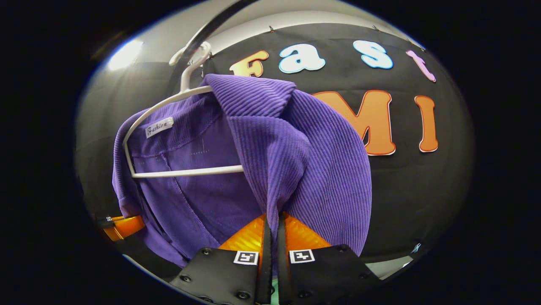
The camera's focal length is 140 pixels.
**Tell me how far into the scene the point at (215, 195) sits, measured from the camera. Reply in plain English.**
The picture puts the point at (215, 195) at a depth of 16.4 centimeters.

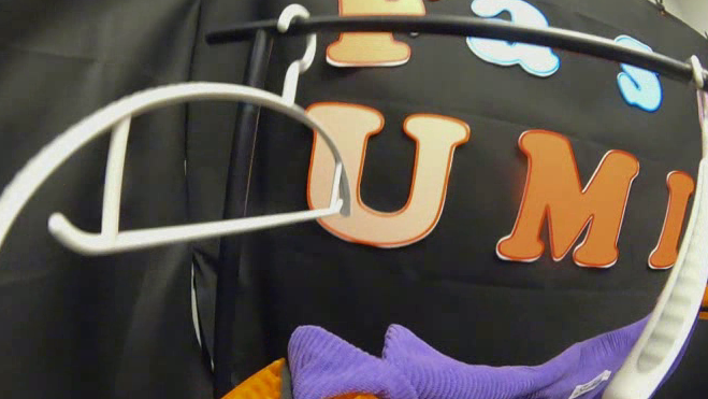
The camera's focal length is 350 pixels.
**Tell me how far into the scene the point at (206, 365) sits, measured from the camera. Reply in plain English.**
The picture puts the point at (206, 365) at a depth of 83.3 centimeters.

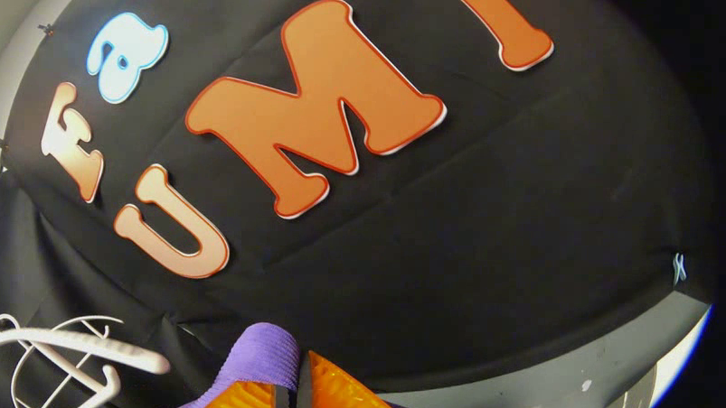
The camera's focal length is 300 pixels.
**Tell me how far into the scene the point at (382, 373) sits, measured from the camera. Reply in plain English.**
The picture puts the point at (382, 373) at a depth of 92.9 centimeters.

